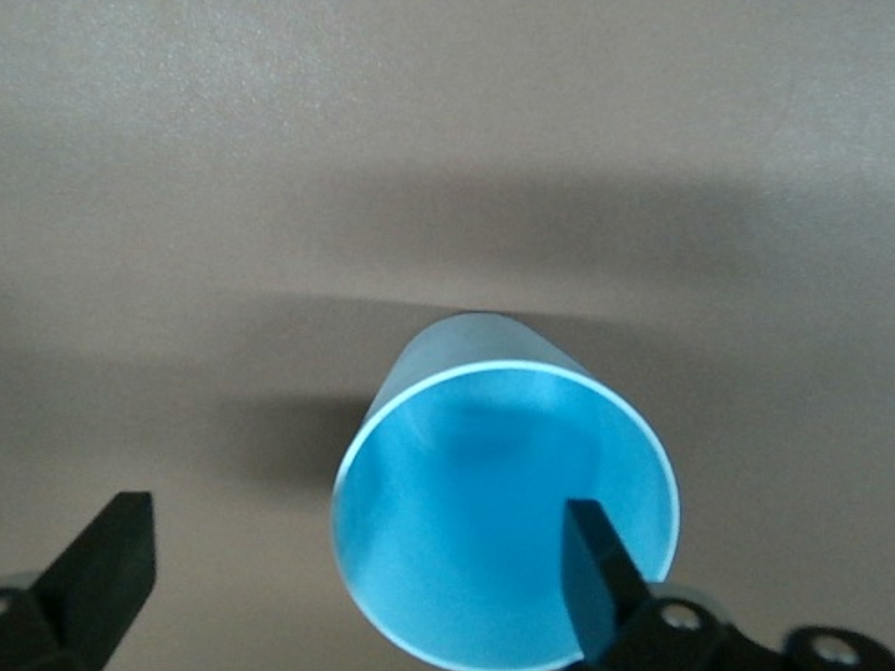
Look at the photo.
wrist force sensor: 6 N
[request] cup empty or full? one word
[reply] Empty
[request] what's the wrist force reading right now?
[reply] The wrist force sensor reads 6 N.
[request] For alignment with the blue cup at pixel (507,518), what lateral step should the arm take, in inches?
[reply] right by 1.6 inches
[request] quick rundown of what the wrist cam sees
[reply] A single blue cup sits on a plain grey-brown surface with its open end facing the camera. Two black gripper fingers come in from the bottom corners, and the right one overlaps the cup's rim. Soft shadows fall across the surface around the cup.
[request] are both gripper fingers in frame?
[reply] Yes, one is at the lower left and the other at the lower right.
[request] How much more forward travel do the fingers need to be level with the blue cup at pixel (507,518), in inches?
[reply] 1.9 inches
